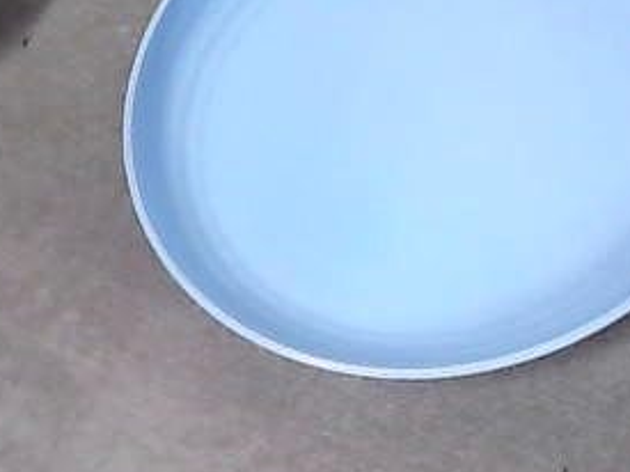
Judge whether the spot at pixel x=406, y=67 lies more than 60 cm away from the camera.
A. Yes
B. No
B
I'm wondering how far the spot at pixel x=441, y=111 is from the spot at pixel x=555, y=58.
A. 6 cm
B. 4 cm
B
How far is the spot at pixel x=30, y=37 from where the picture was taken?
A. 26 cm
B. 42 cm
B
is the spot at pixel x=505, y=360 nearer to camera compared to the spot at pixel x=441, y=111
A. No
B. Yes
B
